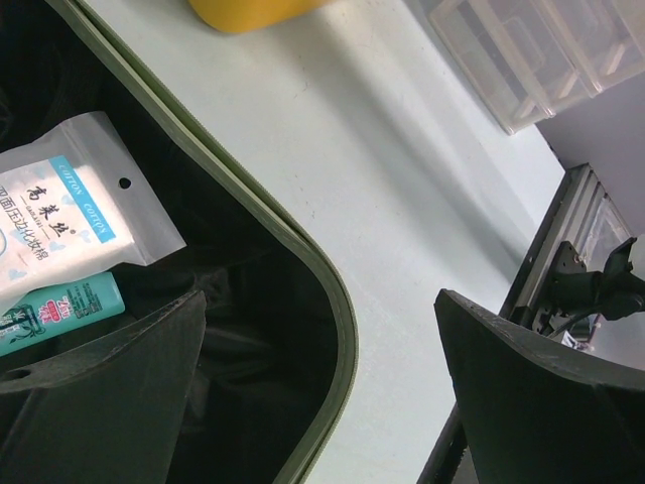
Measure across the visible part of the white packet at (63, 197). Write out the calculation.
Physical size: about 9.5 cm
Opposite edges: (42, 137), (91, 276)
Size in the image = sqrt((91 - 42)^2 + (276 - 137)^2) = 147 px
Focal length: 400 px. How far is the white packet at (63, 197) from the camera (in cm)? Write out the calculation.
Depth = focal length * physical size / size in the image = 400 * 9.5 / 147 = 25.9 cm
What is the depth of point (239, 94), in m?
0.404
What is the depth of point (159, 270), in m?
0.289
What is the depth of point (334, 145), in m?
0.455
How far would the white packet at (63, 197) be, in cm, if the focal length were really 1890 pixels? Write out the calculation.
Depth = focal length * physical size / size in the image = 1890 * 9.5 / 147 = 122.1 cm
